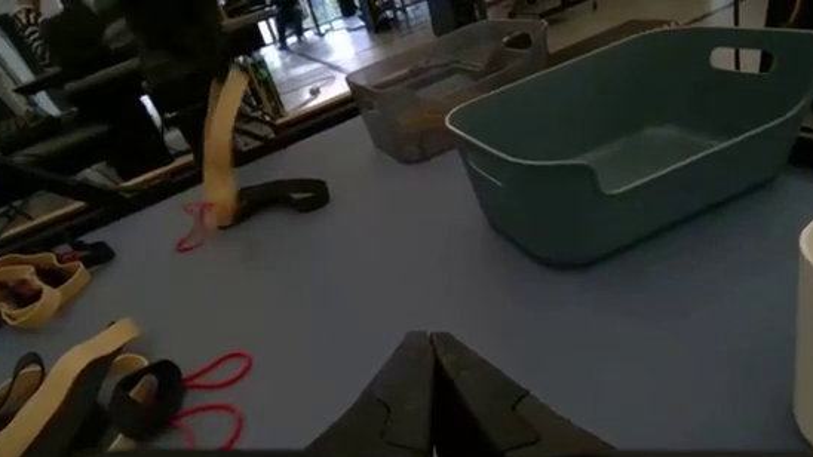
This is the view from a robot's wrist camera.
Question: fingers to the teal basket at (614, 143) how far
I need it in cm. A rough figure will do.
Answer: About 36 cm from the teal basket at (614, 143).

